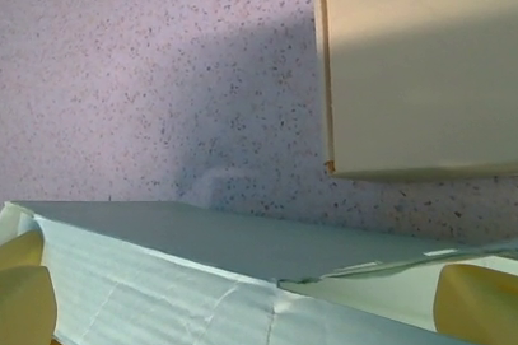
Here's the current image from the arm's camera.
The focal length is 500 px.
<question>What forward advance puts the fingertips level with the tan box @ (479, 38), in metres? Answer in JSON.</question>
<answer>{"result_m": 0.105}</answer>
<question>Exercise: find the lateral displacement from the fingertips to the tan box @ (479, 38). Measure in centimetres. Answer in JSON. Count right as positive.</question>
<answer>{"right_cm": 8.7}</answer>
